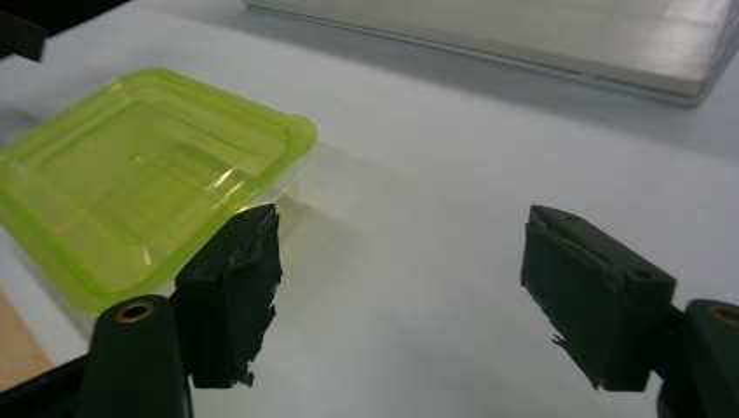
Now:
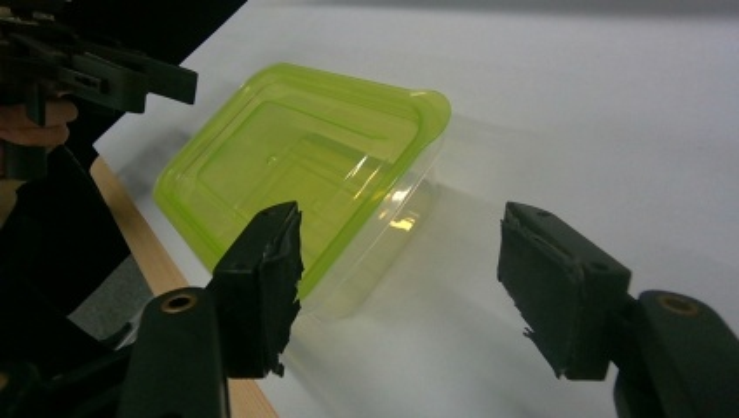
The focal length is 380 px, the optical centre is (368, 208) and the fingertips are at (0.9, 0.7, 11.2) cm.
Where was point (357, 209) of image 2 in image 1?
[213, 217]
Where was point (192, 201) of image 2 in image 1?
[27, 192]
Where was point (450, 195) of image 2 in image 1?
[314, 216]
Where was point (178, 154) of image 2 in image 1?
[18, 138]
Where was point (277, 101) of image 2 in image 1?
[151, 104]
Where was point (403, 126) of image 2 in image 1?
[273, 144]
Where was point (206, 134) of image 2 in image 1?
[60, 124]
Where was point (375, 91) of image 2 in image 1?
[251, 109]
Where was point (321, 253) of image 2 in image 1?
[170, 256]
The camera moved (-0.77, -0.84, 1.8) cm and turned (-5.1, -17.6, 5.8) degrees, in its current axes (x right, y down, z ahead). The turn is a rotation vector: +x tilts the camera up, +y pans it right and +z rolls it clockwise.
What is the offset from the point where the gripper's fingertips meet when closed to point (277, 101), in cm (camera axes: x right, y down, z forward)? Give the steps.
In image 1: (151, 104)
Lens distortion: small
Without the rotation = (151, 104) rotated by (5.1, 17.6, -5.8) degrees = (273, 96)
Disparity in y = 96 - 101 = -5 px, too small to triangulate
Estimated depth ≈ 22.4 cm
Right of the camera = (x - centre x) · depth / focal length = (277 - 368) · 22.4 / 380 = -5.4 cm
Down from the camera = (y - centre y) · depth / focal length = (101 - 208) · 22.4 / 380 = -6.3 cm
From the fingertips = (right, down, depth) - fingertips = (-5.4, -6.3, 22.4) - (0.9, 0.7, 11.2) = (-6.3, -7.0, 11.2) cm
Between the fingers? no
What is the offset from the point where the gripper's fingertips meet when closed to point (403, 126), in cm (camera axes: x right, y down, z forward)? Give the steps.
In image 1: (273, 144)
Lens distortion: small
Without the rotation = (273, 144) rotated by (5.1, 17.6, -5.8) degrees = (383, 115)
Disparity in x = 383 - 403 = -20 px
Pixels from centre = 383 - 368 = 15 px
Depth = (focal length · move right - pixels from centre · move ahead) / disparity = (380 · (-0.77) - 15 · 1.8) / (-20) = (-292.6 - 27) / (-20) = -319.6 / (-20) = 16.0 cm
Right of the camera = (x - centre x) · depth / focal length = (403 - 368) · 16.0 / 380 = 1.5 cm
Down from the camera = (y - centre y) · depth / focal length = (126 - 208) · 16.0 / 380 = -3.5 cm
From the fingertips = (right, down, depth) - fingertips = (1.5, -3.5, 16.0) - (0.9, 0.7, 11.2) = (0.6, -4.2, 4.8) cm
Between the fingers? no
